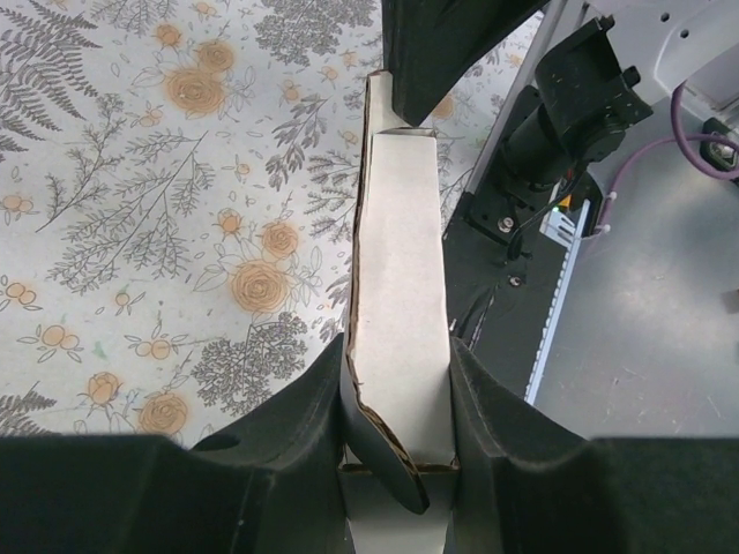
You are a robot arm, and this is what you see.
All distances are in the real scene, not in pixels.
The vector from the point at [366, 257] to the point at [383, 387] has a length of 4.0 cm.
The vector from the point at [80, 357] to the point at [307, 289] has a length of 15.2 cm.
The point at [383, 387] sits 11.1 cm from the camera.
Judging by eye, the point at [307, 289] is 38.2 cm from the camera.
Measured from the camera, the closer of the point at [692, 109] and the point at [20, 257] is the point at [20, 257].
The distance between the lens and the point at [366, 257] is 13.8 cm.
The straight-line distance between the point at [692, 109] and the point at [79, 143] is 70.0 cm.
